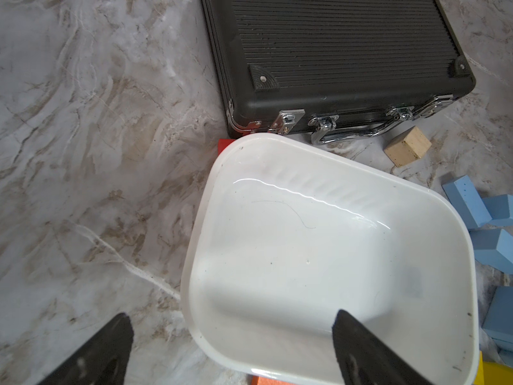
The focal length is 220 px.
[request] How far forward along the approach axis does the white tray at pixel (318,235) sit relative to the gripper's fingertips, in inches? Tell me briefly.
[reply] 5.1 inches more.
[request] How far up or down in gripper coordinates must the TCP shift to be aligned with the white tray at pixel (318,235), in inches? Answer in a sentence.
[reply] In the tool frame, the vertical correction needed to align with the white tray at pixel (318,235) is 2.1 inches down.
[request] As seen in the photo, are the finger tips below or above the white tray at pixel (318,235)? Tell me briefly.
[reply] In the photo, the finger tips are below the white tray at pixel (318,235).
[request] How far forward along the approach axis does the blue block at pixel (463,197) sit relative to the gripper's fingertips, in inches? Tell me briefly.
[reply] 7.3 inches more.
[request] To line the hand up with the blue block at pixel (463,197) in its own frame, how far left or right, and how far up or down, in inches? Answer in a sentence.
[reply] It's 11.7 inches right and 1.4 inches down in the gripper's frame.
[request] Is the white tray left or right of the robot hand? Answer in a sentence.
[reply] For the white tray, it's right.
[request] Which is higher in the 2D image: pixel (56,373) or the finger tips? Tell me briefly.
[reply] The finger tips are higher in the 2D image.
